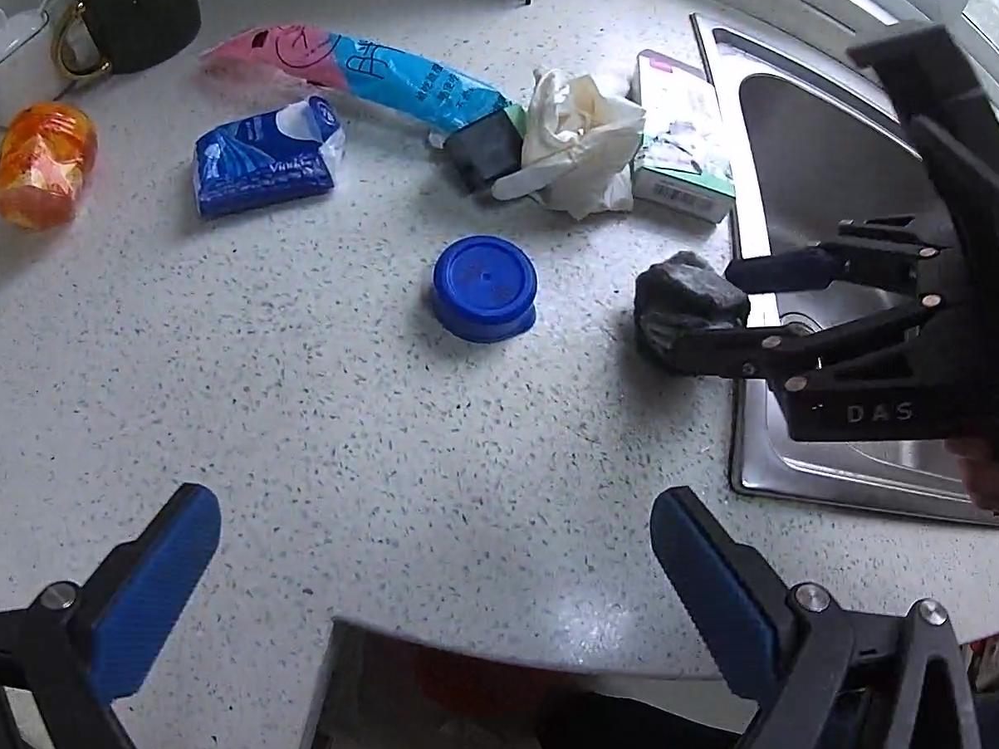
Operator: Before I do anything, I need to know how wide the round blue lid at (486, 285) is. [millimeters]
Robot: About 41 millimeters
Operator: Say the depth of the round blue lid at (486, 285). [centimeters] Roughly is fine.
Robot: About 20 centimeters
